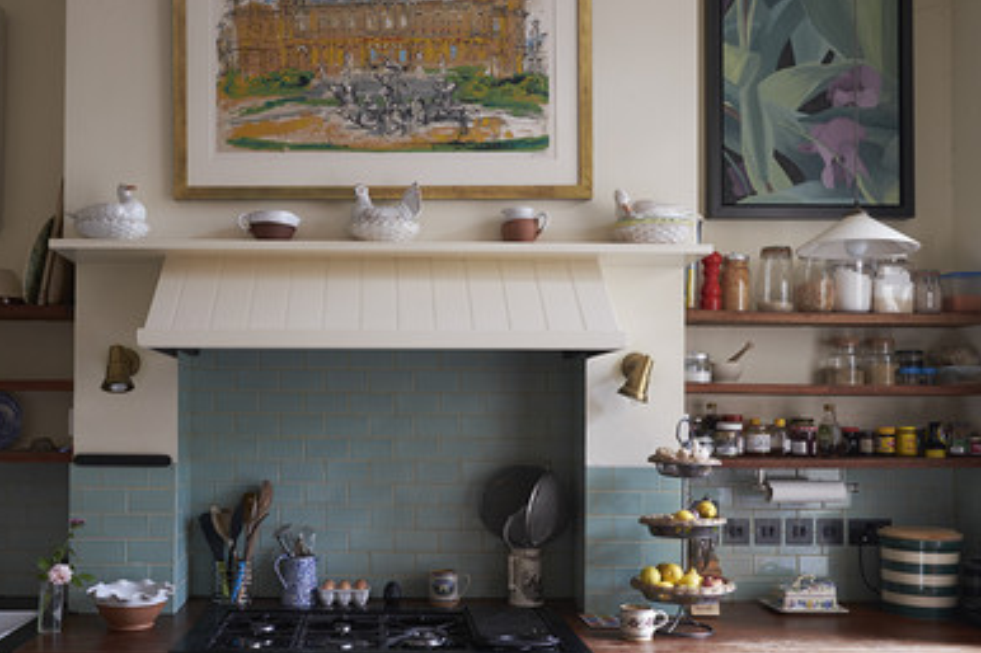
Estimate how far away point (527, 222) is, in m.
3.34
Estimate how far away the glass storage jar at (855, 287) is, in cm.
368.6
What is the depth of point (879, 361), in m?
3.79
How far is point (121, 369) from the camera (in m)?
3.44
